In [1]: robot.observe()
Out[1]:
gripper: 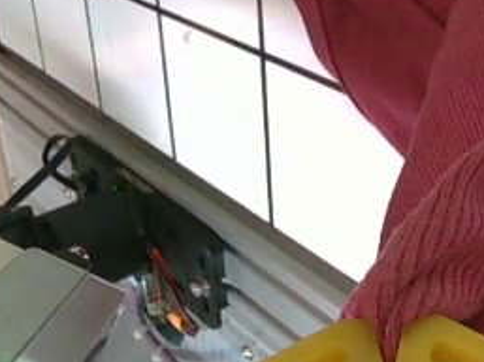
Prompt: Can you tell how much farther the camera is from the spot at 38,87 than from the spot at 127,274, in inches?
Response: 4.5 inches.

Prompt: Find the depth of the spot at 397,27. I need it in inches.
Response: 9.8 inches.

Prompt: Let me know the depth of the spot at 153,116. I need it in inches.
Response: 19.3 inches.

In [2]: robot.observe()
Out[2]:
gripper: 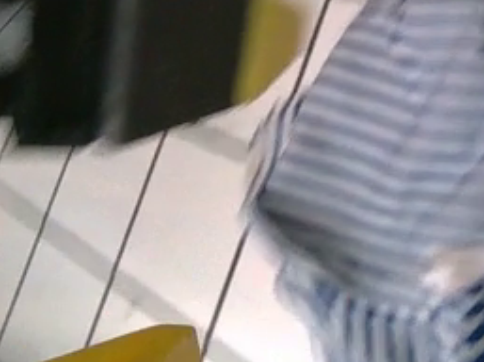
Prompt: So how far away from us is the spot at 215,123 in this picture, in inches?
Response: 17.3 inches.

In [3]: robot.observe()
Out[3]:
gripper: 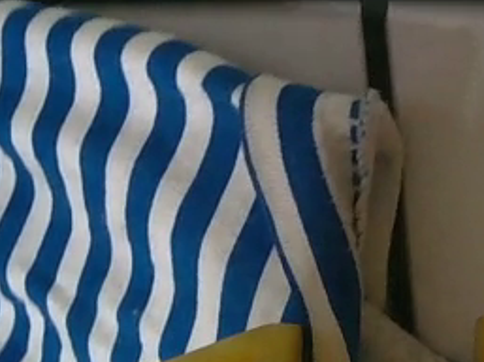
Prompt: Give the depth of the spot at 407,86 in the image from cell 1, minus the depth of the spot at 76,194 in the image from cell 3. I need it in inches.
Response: 4.7 inches.

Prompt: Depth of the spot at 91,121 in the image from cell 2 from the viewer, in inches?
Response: 7.7 inches.

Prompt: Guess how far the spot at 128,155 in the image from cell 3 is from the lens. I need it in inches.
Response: 4.7 inches.

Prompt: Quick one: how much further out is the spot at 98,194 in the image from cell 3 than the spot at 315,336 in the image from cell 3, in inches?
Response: 1.3 inches.

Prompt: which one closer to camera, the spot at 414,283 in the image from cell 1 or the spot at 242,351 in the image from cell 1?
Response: The spot at 414,283 in the image from cell 1.

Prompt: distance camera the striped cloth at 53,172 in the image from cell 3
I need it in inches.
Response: 5.3 inches.

